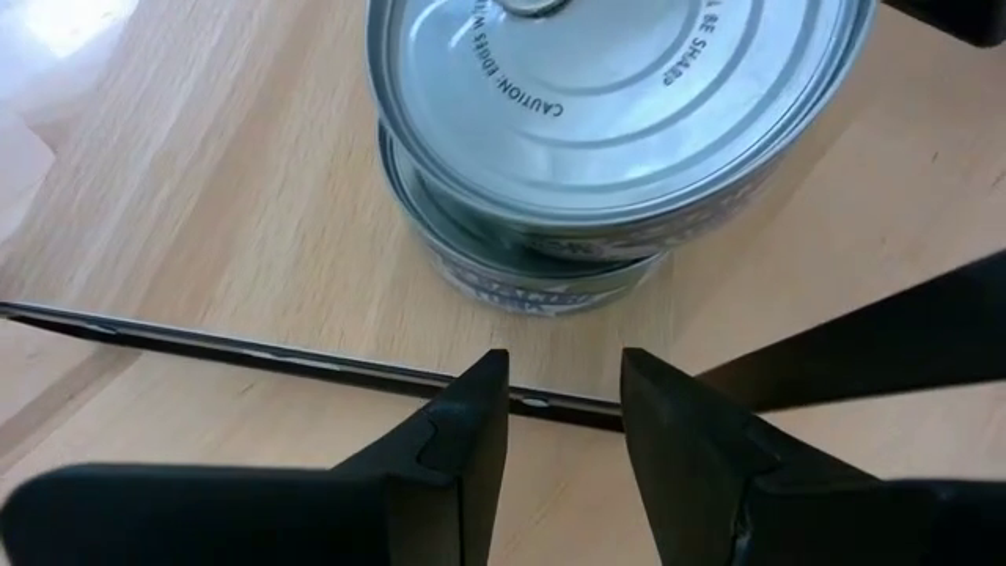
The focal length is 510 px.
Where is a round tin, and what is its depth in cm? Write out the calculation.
Position in the image: (599, 118)
Edges: (390, 129), (804, 129)
Apparent size = 804 − 390 = 414 px
Real size ≈ 7.1 cm
Depth = focal length × real size / apparent size = 510 × 7.1 / 414 = 8.7 cm
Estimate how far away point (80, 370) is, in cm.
18.0
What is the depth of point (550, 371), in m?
0.18
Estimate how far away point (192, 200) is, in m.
0.20
